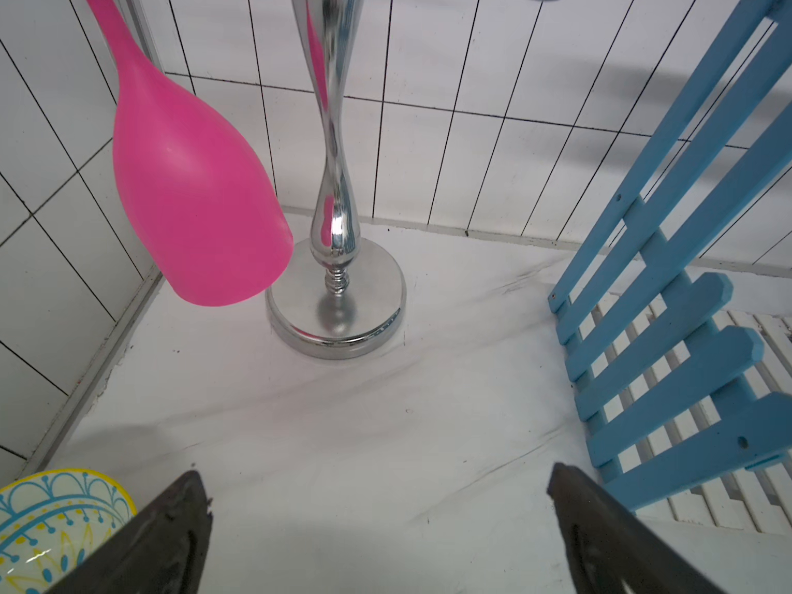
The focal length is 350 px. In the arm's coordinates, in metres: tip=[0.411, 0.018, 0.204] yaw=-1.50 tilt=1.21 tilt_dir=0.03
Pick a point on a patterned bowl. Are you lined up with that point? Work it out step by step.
Patterned bowl: pixel (29, 532)
Where the gripper would land, going straight down: (340, 563)
Gap right in the picture ≈ -0.196 m
Gap up in the picture ≈ 0.011 m
Picture right, in the arm's axes = (cos(yaw), sin(yaw)) = (cos(-1.50), sin(-1.50)) = (0.071, -0.997)
Picture up, in the arm's axes = (-sin(yaw), cos(yaw)) = (0.997, 0.071)
Move = gap right · picture right + gap up · picture up = -0.196 · (0.071, -0.997) + 0.011 · (0.997, 0.071) = (-0.003, 0.196) m
New position = tip + move = (0.411, 0.018) + (-0.003, 0.196) = (0.408, 0.214) m
Distance to move = √((-0.003)² + 0.196²) = 0.196 m
Lined up (within 0.02 m)? 0.196 ≥ 0.02, so no
